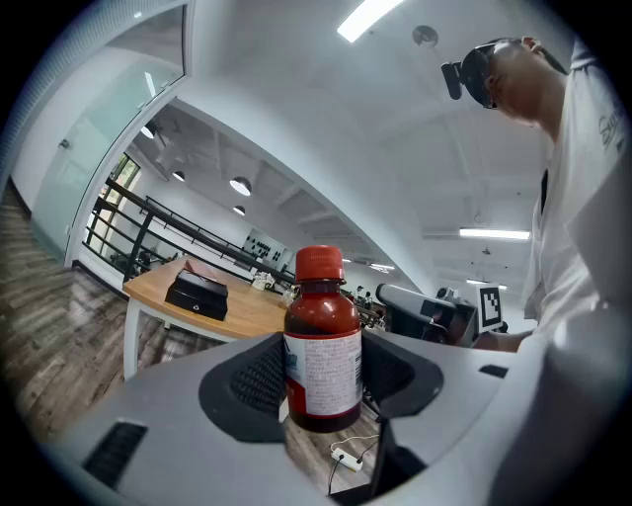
> Can you measure the small bottle seen at (322, 356) to the spot at pixel (332, 180)?
2.26 meters
> Pick the farther one: the small bottle seen at (322, 356) or the spot at pixel (247, 326).
the spot at pixel (247, 326)
> Length of the straight line joining the spot at pixel (247, 326) and the spot at pixel (257, 329)?
0.05 meters
